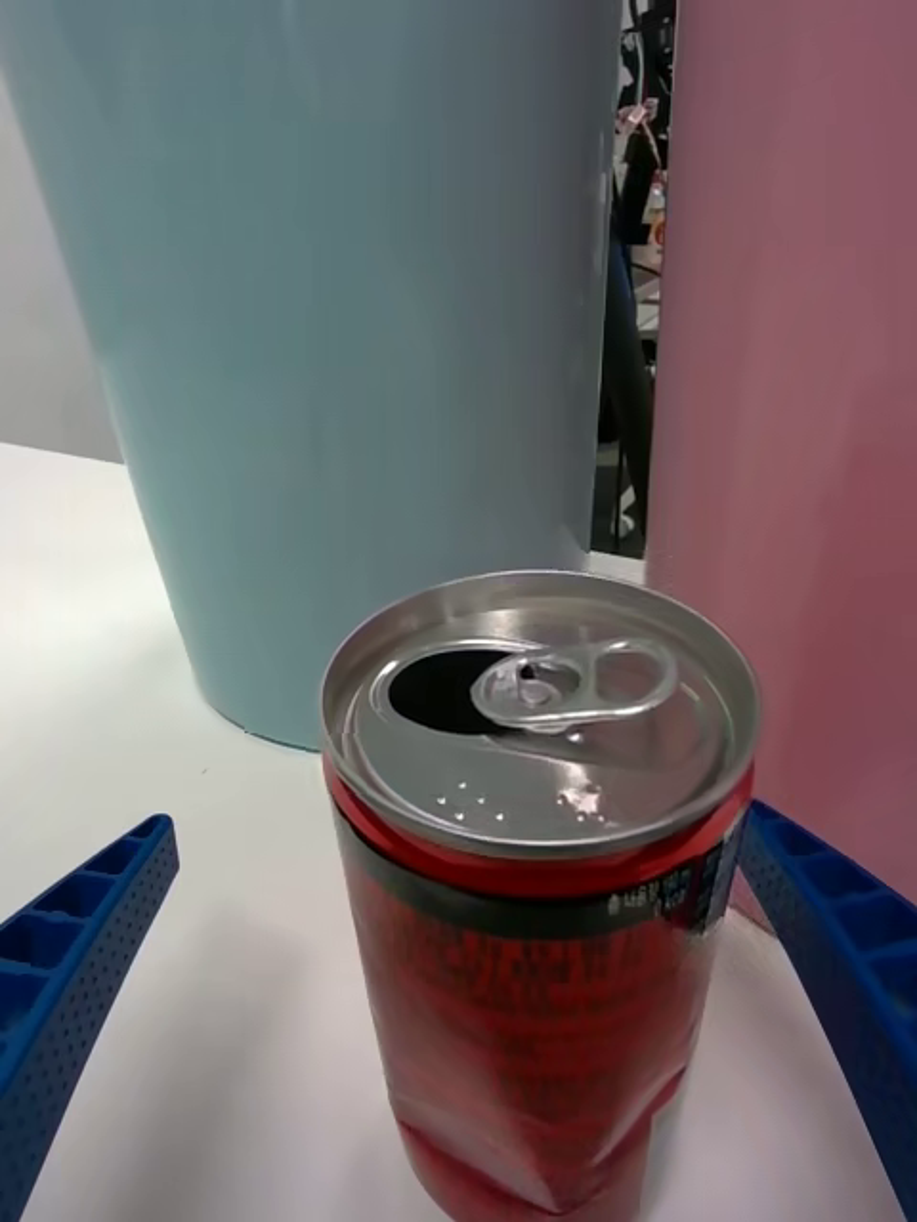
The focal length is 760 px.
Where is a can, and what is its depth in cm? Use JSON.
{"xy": [539, 837], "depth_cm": 7.0}
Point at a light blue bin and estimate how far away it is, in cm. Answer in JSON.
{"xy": [323, 316], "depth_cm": 16.1}
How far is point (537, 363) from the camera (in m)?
0.186
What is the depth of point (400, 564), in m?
0.196
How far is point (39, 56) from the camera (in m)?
0.148
